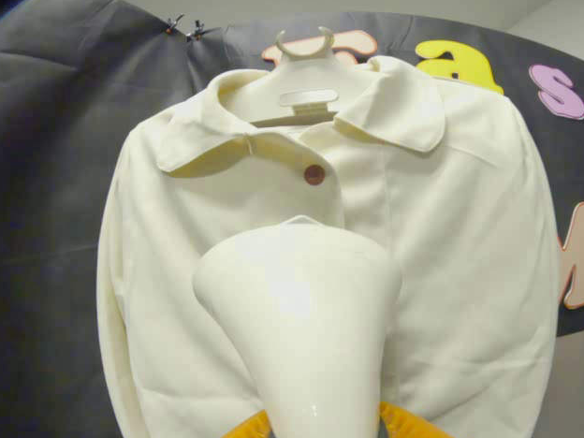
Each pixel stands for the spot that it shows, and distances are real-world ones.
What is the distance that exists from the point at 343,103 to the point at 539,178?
0.17 metres

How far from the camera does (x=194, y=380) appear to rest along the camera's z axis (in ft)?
0.56

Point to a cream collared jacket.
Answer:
(466, 277)

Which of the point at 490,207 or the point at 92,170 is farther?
the point at 92,170

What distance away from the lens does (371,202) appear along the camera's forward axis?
0.612 ft

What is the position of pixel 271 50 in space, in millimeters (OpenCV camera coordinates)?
(-71, -514, 669)

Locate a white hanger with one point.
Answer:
(306, 80)

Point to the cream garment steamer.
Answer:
(306,343)

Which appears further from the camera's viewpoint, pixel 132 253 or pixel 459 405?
pixel 132 253

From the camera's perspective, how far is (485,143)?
7.64 inches

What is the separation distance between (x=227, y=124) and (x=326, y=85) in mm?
89

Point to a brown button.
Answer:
(313, 175)

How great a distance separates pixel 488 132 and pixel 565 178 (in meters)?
0.59

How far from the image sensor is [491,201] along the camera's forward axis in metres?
0.18

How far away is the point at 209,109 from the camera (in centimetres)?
21.2

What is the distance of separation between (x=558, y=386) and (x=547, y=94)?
2.711 ft

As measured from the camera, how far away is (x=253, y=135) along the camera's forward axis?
194 millimetres

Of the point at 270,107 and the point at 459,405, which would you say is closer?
the point at 459,405

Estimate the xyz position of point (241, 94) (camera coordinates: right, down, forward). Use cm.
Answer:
(-4.7, -12.7, 24.4)

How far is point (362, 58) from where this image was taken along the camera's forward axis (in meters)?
0.63

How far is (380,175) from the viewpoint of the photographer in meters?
0.19
